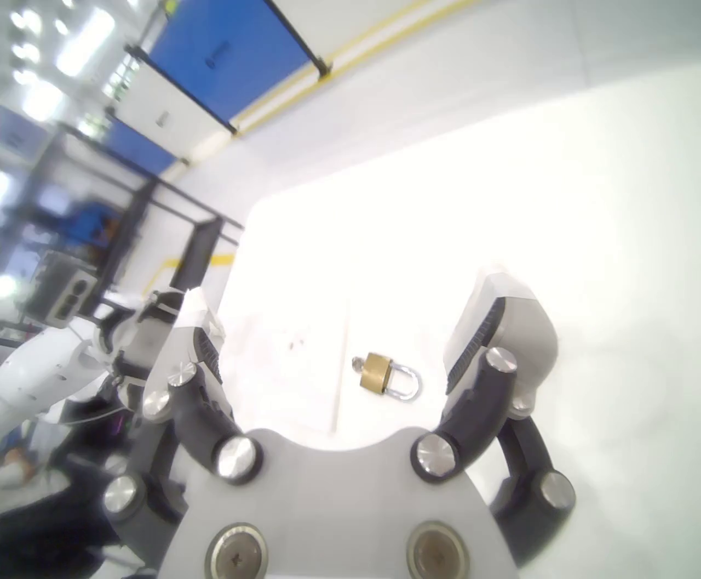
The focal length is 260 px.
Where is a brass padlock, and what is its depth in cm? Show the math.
Pixel: (375, 368)
Edge pixels: (381, 394), (391, 360)
Apparent size = √((391 − 381)² + (394 − 360)²) = 35 px
Actual size ≈ 4.3 cm
Distance from the camera = focal length × actual size ÷ apparent size = 260 × 4.3 ÷ 35 = 31.9 cm
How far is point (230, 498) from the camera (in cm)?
5.1
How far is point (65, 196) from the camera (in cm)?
304.5
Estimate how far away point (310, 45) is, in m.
2.10
